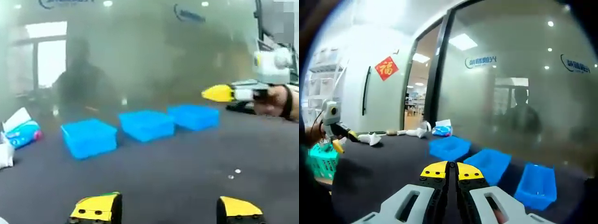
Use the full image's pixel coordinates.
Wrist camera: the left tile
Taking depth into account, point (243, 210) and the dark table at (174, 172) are 23.6 centimetres apart.
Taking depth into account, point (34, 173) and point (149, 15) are 74.1 centimetres apart.
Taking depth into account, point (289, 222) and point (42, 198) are 36.9 centimetres apart.
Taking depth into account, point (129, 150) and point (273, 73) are 36.4 centimetres apart.
